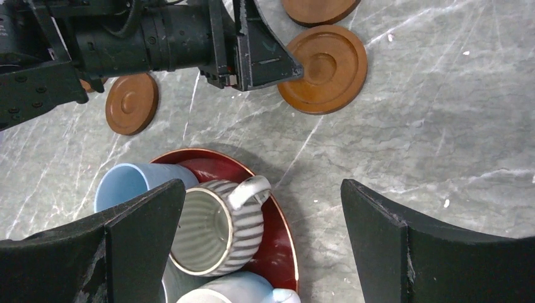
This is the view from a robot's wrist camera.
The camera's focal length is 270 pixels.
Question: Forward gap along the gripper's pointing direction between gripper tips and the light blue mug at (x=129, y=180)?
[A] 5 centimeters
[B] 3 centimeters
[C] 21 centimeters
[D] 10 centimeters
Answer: [D] 10 centimeters

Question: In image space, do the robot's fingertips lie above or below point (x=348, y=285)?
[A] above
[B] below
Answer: [A] above

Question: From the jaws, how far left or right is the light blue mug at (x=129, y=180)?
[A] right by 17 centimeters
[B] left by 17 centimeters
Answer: [B] left by 17 centimeters

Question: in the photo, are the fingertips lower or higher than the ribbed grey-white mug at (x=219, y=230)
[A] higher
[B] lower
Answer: [A] higher

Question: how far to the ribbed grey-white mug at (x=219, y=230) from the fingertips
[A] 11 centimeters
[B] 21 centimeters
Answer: [B] 21 centimeters

